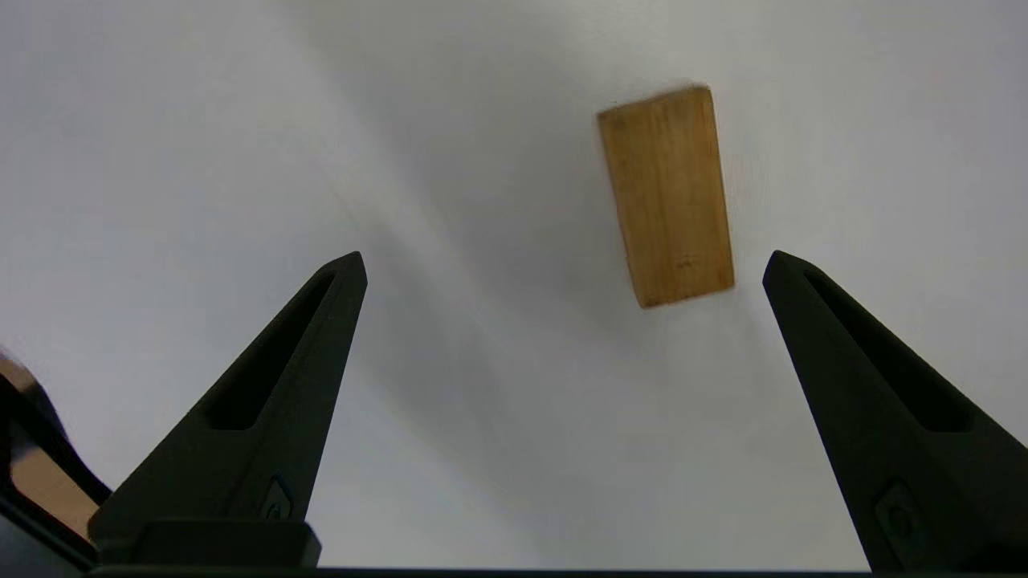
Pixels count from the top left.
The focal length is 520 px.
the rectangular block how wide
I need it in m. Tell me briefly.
Approximately 0.036 m.
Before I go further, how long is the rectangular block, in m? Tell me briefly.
Probably 0.071 m.
